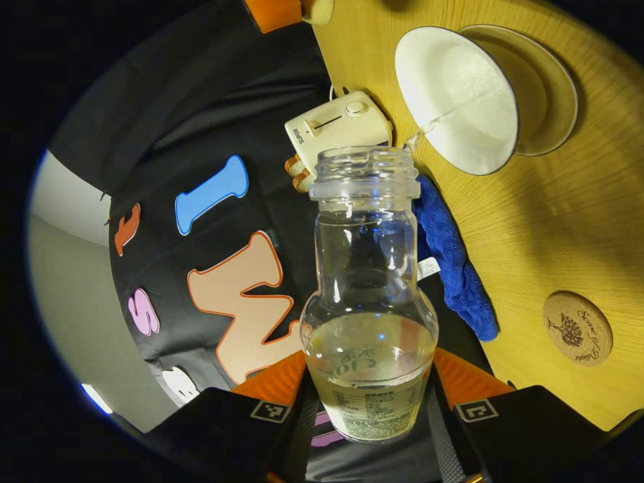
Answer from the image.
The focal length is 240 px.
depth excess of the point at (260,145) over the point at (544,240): 46.5 cm.
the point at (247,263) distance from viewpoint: 53.5 cm.
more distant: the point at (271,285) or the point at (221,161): The point at (221,161).
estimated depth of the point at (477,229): 23.6 cm.
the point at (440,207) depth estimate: 28.1 cm.
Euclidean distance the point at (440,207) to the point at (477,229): 6.4 cm.
